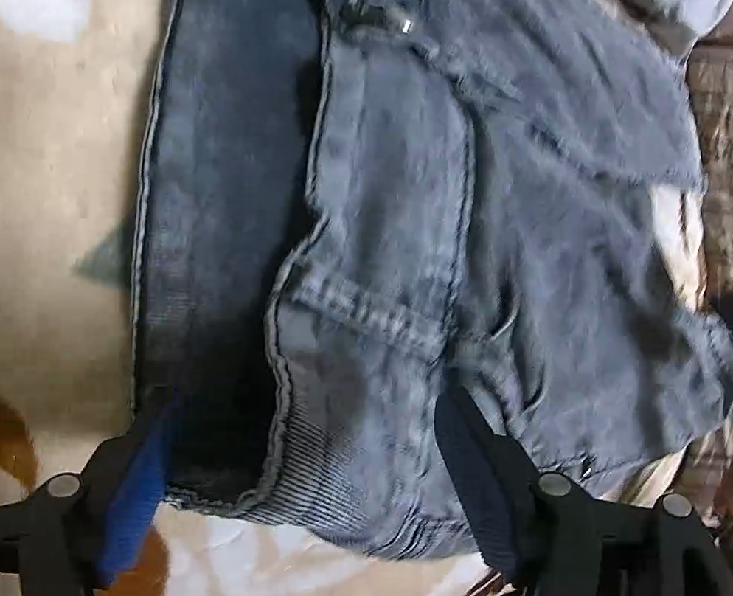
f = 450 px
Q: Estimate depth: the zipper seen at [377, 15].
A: 14.9 centimeters.
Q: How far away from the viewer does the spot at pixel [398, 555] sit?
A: 15.5 centimeters.
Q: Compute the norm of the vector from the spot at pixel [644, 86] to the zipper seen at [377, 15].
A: 35.3 centimeters.
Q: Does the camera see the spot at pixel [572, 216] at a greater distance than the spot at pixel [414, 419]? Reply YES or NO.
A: YES.
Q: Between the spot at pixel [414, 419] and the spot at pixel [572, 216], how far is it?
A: 15.8 centimeters.
